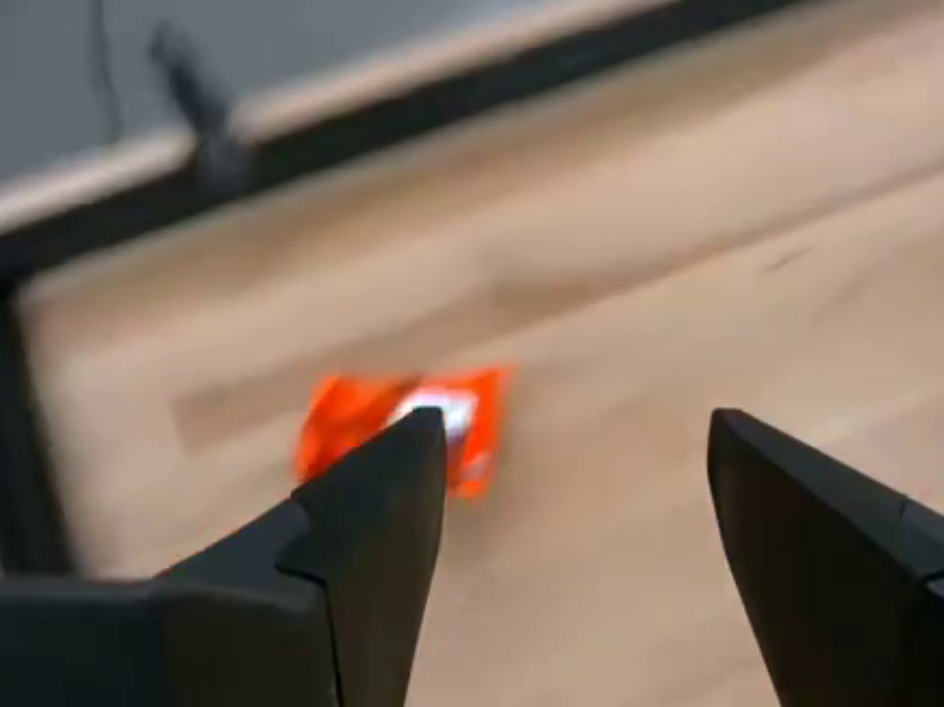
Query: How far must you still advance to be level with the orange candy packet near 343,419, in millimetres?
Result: Approximately 147 millimetres
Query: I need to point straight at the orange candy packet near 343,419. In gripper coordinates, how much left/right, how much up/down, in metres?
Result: 0.079 metres left / 0.073 metres down
